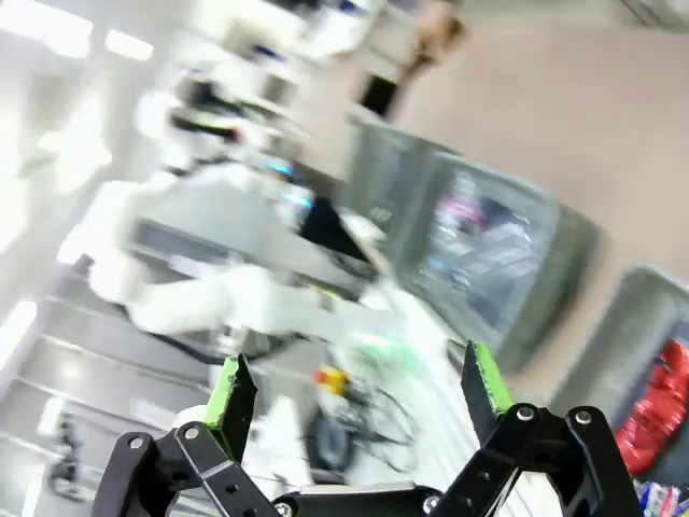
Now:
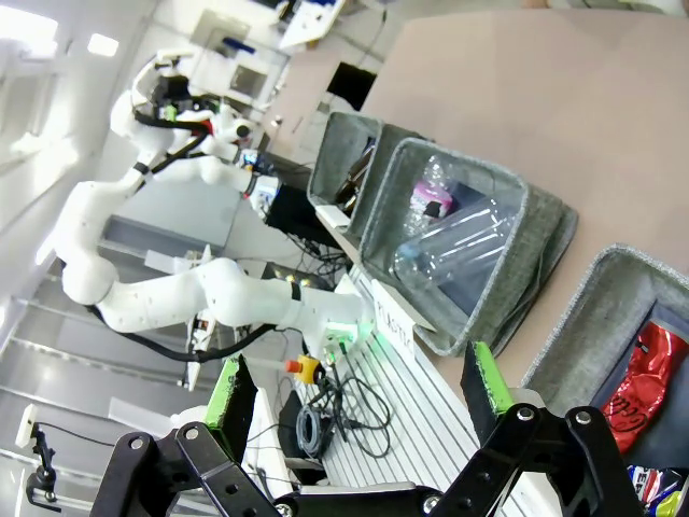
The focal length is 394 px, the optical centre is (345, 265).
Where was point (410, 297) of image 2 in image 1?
[443, 313]
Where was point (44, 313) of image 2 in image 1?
[70, 311]
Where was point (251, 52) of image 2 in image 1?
[282, 61]
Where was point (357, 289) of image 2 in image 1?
[389, 303]
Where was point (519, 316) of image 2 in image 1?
[548, 333]
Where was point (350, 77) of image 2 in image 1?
[382, 89]
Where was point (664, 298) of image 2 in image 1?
[686, 318]
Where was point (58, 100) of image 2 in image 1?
[90, 101]
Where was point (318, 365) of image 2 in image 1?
[347, 378]
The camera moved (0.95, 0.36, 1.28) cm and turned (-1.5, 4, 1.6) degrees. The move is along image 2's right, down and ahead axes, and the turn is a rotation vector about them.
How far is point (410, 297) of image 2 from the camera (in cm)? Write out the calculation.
In image 1: (443, 313)
Lens distortion: small
Without the rotation = (443, 313) rotated by (1.5, -4, -1.6) degrees = (415, 300)
Disparity in x = 415 - 410 = 5 px, too small to triangulate
Estimated depth: about 58.9 cm
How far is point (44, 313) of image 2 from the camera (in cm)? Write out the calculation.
In image 1: (70, 311)
Lens distortion: too large to triangulate
Estimated depth: about 292.3 cm
